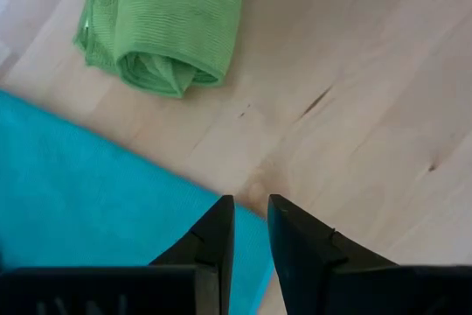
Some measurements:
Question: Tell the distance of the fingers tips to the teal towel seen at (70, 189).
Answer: 7.6 inches

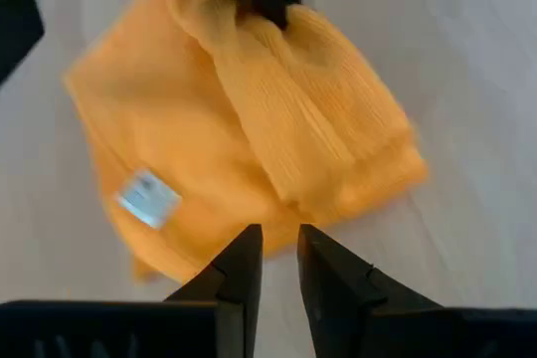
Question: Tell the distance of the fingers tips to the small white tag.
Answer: 2.9 inches

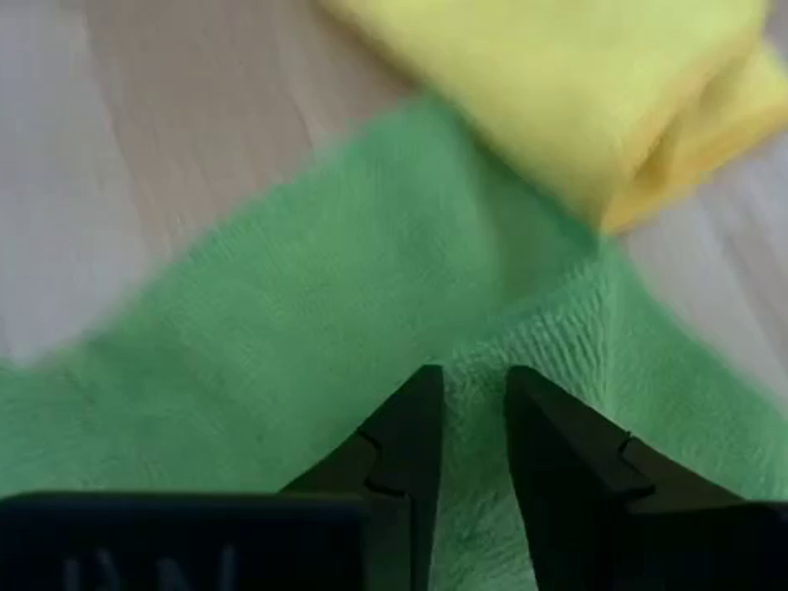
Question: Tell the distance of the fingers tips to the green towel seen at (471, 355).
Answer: 0.5 inches

